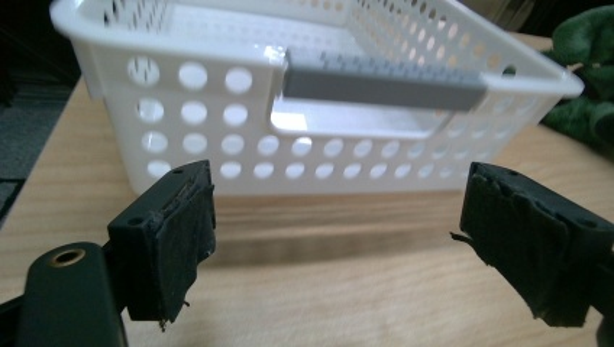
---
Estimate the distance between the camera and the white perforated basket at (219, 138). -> Looking through the camera, the white perforated basket at (219, 138) is about 12.8 cm away.
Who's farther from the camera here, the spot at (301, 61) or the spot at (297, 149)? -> Of the spot at (301, 61) and the spot at (297, 149), the one with the larger depth is the spot at (297, 149).
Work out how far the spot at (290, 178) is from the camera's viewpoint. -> Measured from the camera, the spot at (290, 178) is 15.5 cm away.
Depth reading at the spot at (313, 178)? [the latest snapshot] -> The camera is separated from the spot at (313, 178) by 15.9 cm.
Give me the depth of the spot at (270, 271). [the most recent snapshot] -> The estimated depth of the spot at (270, 271) from the camera is 13.5 cm.
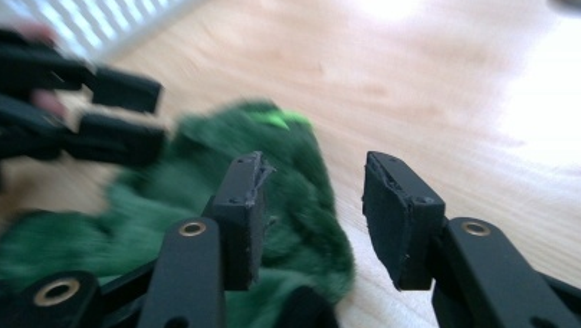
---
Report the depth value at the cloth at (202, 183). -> Along the camera's viewing axis, the cloth at (202, 183) is 17.6 cm out.
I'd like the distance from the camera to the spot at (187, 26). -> The spot at (187, 26) appears at a camera distance of 29.6 cm.
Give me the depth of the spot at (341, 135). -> The scene depth at the spot at (341, 135) is 19.1 cm.
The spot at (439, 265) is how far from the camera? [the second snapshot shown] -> From where the picture was taken, the spot at (439, 265) is about 7.0 cm away.
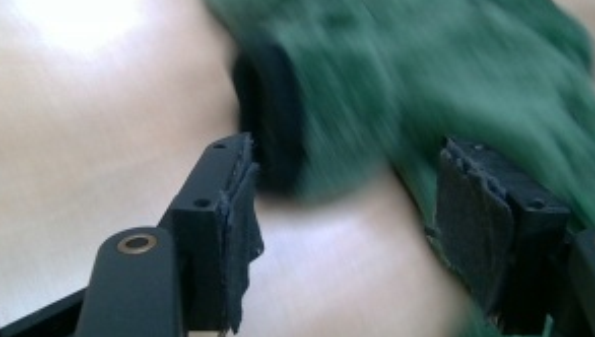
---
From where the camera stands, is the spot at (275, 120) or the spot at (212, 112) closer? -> Looking at the spot at (275, 120) and the spot at (212, 112), the camera sits closer to the spot at (275, 120).
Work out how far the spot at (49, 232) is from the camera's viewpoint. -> In camera coordinates, the spot at (49, 232) has a depth of 11.7 cm.
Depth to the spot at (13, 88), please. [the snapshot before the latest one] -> Measured from the camera, the spot at (13, 88) is 16.2 cm away.
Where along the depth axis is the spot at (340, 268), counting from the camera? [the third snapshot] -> Looking through the camera, the spot at (340, 268) is about 13.6 cm away.
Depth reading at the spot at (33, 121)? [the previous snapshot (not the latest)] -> The camera sees the spot at (33, 121) at a depth of 12.6 cm.
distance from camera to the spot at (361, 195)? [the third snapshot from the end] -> In camera coordinates, the spot at (361, 195) has a depth of 17.8 cm.
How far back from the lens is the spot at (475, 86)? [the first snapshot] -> The spot at (475, 86) is at a depth of 11.8 cm.
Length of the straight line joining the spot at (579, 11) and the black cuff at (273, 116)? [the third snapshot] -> The black cuff at (273, 116) lies at a distance from the spot at (579, 11) of about 26.0 cm.
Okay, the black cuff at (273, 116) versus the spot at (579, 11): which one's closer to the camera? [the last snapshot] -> Depth-wise, of the black cuff at (273, 116) and the spot at (579, 11), the nearer is the black cuff at (273, 116).
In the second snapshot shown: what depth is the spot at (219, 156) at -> As far as I can tell, the spot at (219, 156) is 17.3 cm from the camera.
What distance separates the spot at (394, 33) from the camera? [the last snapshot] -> The camera is separated from the spot at (394, 33) by 18.6 cm.
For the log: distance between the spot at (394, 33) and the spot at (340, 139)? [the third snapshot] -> The spot at (340, 139) lies at a distance from the spot at (394, 33) of about 6.6 cm.
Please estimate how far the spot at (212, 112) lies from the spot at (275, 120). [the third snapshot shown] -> The direct distance between the spot at (212, 112) and the spot at (275, 120) works out to 3.2 cm.
